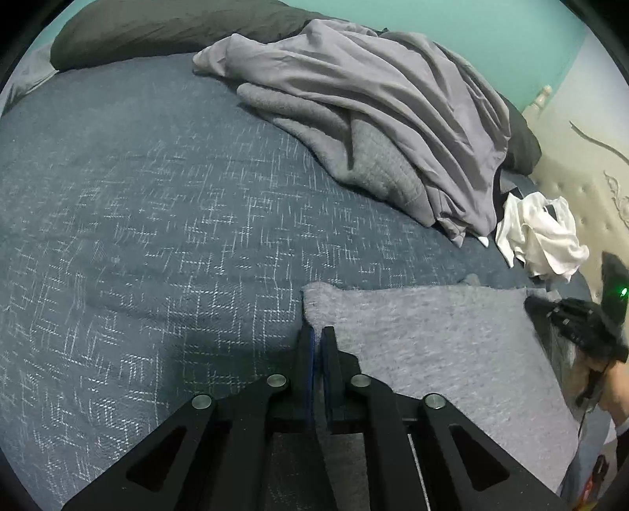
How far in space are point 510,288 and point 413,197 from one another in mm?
200

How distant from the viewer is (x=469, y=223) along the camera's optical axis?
23.4 cm

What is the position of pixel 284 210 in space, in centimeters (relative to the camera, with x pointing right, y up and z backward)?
(-2.2, 4.0, -16.9)

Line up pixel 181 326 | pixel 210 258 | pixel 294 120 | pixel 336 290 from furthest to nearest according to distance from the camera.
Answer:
pixel 294 120, pixel 336 290, pixel 210 258, pixel 181 326

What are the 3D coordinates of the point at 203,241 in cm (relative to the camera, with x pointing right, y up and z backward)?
(-6.7, 1.5, -13.4)

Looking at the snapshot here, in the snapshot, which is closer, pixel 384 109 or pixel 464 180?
pixel 384 109

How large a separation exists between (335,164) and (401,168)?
62 mm

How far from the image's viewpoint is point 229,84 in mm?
273

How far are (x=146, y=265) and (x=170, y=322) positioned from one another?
3.7 cm

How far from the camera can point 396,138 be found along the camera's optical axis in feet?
0.65

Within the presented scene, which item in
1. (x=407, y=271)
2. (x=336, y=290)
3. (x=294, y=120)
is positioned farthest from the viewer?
(x=294, y=120)

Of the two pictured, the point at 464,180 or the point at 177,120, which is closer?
the point at 177,120

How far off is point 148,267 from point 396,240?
0.611 ft

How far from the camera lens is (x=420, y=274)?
0.619ft

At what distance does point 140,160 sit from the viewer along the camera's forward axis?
149mm

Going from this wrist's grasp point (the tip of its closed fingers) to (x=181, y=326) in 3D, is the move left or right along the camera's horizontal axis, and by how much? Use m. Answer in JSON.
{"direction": "left", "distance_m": 0.066}

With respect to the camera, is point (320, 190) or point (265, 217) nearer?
point (265, 217)

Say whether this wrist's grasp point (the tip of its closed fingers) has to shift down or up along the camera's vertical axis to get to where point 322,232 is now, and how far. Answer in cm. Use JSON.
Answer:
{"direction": "up", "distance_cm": 5.9}

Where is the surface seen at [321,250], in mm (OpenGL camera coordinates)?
(4, 11, -161)

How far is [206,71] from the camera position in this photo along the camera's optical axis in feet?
0.89

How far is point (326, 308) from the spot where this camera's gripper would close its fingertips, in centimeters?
1.7

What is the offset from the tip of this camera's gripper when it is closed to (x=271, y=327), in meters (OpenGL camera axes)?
(-0.022, 0.003, 0.008)

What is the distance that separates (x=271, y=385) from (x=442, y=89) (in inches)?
13.18

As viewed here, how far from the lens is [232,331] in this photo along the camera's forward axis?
0.11m

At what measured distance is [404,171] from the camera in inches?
7.96

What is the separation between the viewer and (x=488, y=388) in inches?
6.11
